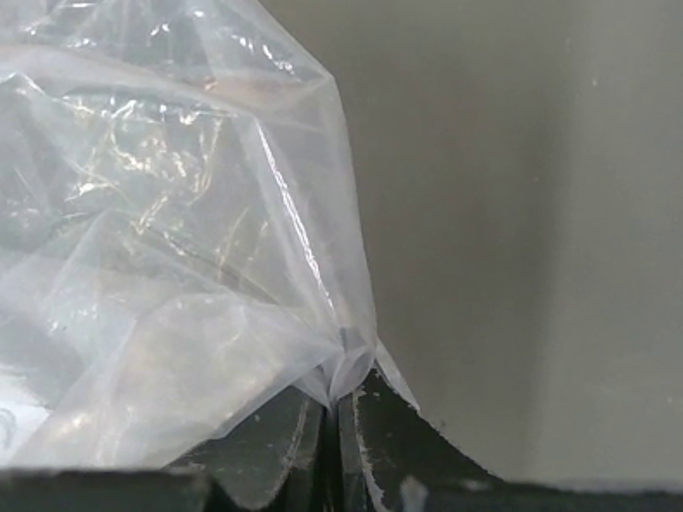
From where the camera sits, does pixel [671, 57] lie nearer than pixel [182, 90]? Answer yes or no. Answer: Yes
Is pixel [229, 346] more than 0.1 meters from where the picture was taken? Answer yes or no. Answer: Yes
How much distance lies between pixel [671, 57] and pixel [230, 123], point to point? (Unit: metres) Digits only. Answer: 0.113
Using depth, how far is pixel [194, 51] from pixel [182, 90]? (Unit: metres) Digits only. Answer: 0.012
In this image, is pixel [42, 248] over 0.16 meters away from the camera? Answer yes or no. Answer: Yes
